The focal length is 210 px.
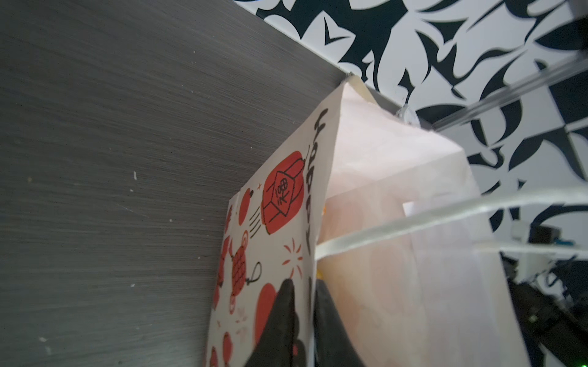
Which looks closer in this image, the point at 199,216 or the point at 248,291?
the point at 248,291

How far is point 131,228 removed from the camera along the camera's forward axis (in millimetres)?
241

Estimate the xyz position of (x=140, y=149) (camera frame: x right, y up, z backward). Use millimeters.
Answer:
(-209, 32, -266)

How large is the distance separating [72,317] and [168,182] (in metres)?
0.149

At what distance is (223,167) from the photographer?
1.045 ft

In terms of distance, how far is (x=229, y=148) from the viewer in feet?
1.088

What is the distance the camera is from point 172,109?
0.986 feet

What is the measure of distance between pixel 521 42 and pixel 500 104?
0.211 m

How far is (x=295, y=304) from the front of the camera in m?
0.088

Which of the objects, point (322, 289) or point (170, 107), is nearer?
point (322, 289)

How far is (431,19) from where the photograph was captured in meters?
0.486

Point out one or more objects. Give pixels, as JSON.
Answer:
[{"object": "bag", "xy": [381, 196]}]

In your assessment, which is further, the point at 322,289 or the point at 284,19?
the point at 284,19

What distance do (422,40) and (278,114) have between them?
43.8 cm

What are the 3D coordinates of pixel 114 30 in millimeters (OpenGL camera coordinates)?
(-263, 190, -287)

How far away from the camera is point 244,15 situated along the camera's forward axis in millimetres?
428

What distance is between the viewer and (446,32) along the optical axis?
51.3 centimetres

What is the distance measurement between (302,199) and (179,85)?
308 millimetres
